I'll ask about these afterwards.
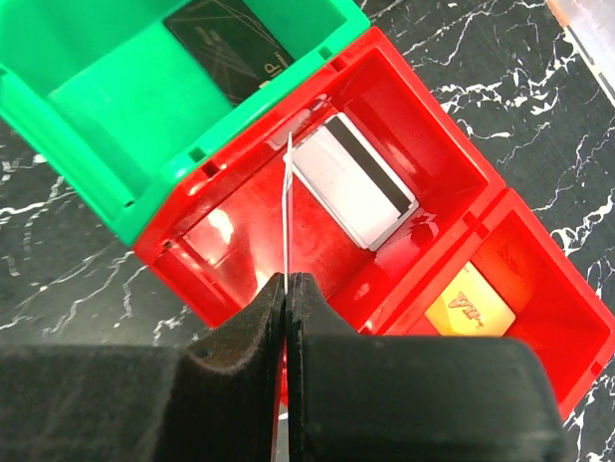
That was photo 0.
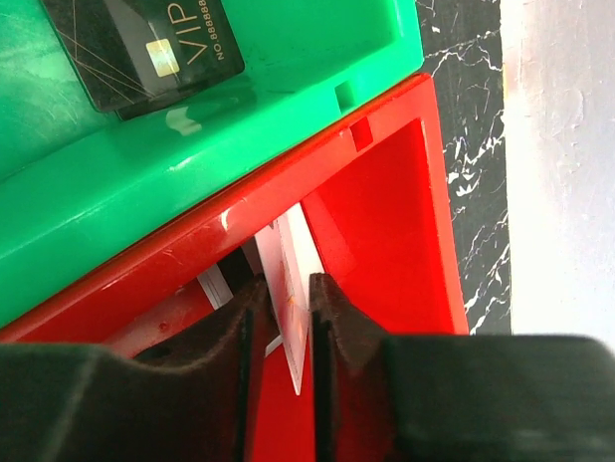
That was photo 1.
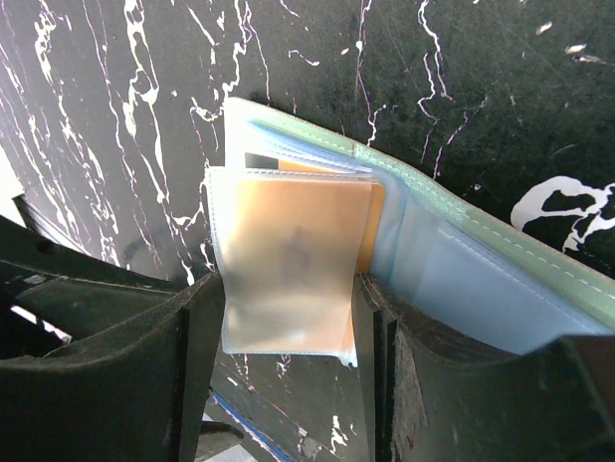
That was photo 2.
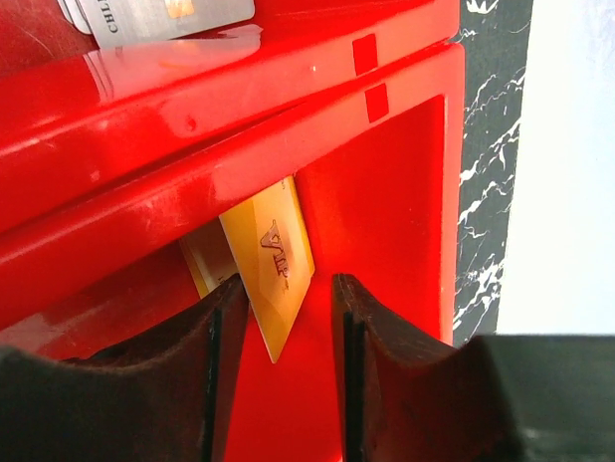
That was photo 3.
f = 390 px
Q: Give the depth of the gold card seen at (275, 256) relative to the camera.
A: The depth is 14.9 cm.
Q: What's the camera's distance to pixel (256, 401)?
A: Approximately 15.1 cm.
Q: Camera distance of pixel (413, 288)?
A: The camera is 14.5 cm from pixel (413, 288).
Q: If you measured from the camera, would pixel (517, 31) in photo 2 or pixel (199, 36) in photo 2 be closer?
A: Pixel (517, 31) in photo 2, I think.
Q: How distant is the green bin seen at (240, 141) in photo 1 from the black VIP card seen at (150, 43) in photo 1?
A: Looks like 8.0 cm.
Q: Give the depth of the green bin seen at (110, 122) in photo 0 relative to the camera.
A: About 25.2 cm from the camera.
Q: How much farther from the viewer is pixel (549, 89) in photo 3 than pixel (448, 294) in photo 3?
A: About 16.3 cm further away.
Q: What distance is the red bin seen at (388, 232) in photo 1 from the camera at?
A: 14.9 cm or so.
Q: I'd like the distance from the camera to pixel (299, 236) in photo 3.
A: It's 17.0 cm away.
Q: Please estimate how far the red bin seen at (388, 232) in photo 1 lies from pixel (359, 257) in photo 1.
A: That's roughly 2.5 cm.
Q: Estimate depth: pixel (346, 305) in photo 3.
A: It's roughly 10.7 cm from the lens.
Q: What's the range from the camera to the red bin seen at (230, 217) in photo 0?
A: Maybe 26.2 cm.
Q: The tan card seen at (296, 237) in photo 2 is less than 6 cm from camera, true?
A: No.
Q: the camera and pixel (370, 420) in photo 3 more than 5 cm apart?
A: Yes.
